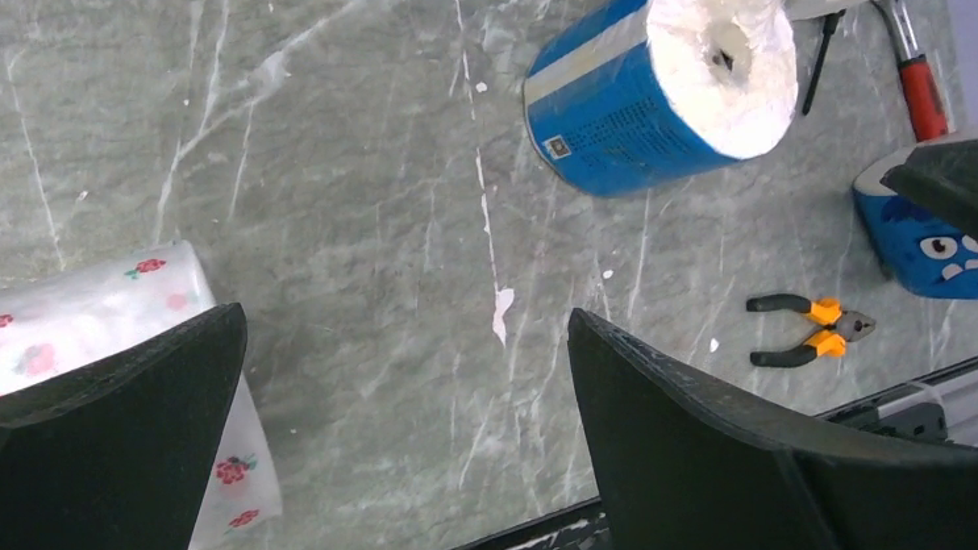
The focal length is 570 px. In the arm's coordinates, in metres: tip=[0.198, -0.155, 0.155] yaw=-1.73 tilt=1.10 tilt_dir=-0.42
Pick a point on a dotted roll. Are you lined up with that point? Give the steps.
Dotted roll: at (720, 58)
Where the gripper would land if it went straight down: (282, 326)
Gap right in the image ≈ 0.181 m
Gap up in the image ≈ 0.130 m
Image right, in the arm's axes = (cos(yaw), sin(yaw)) = (cos(-1.73), sin(-1.73)) = (-0.159, -0.987)
Image up, in the arm's axes = (-sin(yaw), cos(yaw)) = (0.987, -0.159)
Move = gap right × image right + gap up × image up = 0.181 × (-0.159, -0.987) + 0.130 × (0.987, -0.159) = (0.100, -0.199) m
Target = tip + move = (0.198, -0.155) + (0.100, -0.199) = (0.298, -0.354) m
Distance to move = √(0.100² + (-0.199)²) = 0.223 m
Lined up (within 0.02 m)? 0.223 ≥ 0.02, so no
